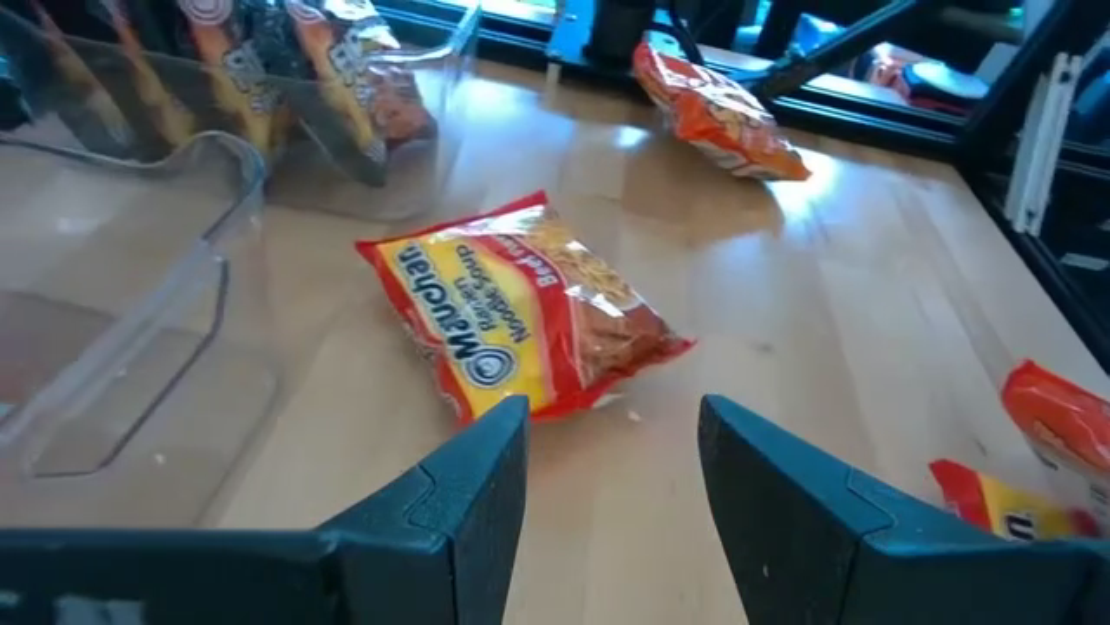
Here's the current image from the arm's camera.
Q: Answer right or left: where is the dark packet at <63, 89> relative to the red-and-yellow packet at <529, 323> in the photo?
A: left
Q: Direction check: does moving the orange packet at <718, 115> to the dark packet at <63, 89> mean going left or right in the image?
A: left
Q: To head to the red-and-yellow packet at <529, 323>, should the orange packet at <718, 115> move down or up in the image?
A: down
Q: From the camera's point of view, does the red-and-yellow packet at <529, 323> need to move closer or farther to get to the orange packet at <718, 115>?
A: farther
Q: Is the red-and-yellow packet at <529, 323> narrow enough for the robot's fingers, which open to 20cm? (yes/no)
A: yes
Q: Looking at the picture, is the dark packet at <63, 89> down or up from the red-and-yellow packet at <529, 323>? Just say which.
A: up
